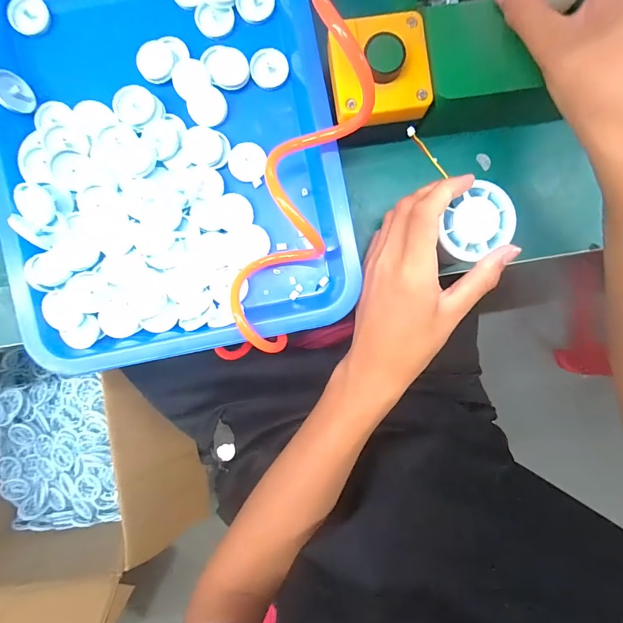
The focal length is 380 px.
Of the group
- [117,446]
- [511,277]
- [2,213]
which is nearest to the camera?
[2,213]

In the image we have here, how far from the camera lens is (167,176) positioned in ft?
0.999

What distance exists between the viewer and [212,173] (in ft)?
1.021

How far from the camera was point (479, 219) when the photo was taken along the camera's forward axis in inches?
10.51

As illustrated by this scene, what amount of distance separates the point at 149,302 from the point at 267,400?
0.812ft

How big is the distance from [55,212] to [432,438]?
14.83 inches

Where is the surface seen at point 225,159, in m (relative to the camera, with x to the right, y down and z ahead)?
(-0.071, -0.125, 0.314)

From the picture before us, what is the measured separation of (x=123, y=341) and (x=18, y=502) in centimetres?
82.9

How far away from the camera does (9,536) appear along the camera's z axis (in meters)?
0.898

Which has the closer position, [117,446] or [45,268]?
[45,268]

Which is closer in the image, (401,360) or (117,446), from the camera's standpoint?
(401,360)

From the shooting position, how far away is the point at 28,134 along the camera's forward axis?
31.0 centimetres

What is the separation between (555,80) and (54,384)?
3.232 ft

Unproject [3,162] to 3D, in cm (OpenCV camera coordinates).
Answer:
(-23.5, -11.4, 29.5)

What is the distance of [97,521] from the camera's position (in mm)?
845

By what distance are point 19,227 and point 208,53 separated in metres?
0.199

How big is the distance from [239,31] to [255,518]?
41.0cm

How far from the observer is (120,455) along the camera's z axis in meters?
0.653

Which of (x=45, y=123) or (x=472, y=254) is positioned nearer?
(x=472, y=254)

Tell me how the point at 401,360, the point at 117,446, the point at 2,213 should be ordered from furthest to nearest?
the point at 117,446 → the point at 2,213 → the point at 401,360

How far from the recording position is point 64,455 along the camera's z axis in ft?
2.774

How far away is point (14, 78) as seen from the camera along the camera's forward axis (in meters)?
0.307

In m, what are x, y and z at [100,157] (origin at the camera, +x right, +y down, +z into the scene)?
(-0.165, -0.121, 0.300)
